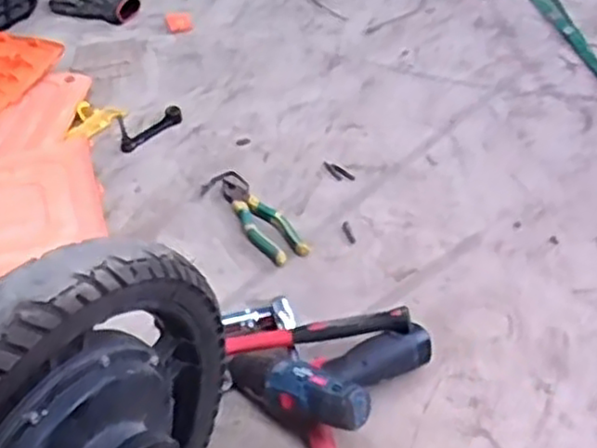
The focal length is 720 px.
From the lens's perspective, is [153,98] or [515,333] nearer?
[515,333]

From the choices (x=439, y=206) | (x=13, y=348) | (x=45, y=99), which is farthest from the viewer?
(x=45, y=99)

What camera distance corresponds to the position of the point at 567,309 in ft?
3.042

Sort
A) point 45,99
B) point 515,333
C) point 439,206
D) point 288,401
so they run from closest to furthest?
point 288,401 → point 515,333 → point 439,206 → point 45,99

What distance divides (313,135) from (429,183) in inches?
8.35

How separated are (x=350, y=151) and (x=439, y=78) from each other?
0.861 feet

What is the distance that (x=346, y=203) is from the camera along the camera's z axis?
107.2 cm

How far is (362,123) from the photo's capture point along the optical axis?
1212 mm

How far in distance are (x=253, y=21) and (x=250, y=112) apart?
1.028ft

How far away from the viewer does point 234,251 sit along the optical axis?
996mm

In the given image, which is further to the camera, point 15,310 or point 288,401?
point 288,401

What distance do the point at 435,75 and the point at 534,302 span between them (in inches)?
20.58

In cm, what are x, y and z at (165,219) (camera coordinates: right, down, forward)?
(-19.7, -0.6, 105.9)

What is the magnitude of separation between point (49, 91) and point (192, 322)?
2.609 ft

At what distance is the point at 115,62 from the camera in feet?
4.480

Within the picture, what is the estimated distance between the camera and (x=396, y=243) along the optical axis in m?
1.011

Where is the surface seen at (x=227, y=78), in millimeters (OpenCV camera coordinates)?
(-129, -265, 1306)

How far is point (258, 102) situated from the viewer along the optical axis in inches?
49.68

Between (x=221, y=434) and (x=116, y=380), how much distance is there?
11.91 inches

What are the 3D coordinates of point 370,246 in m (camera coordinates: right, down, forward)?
(0.101, 0.032, 1.006)

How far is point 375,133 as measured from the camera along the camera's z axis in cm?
119.3

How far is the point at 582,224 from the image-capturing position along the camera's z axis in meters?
1.032

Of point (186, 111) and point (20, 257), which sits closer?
point (20, 257)
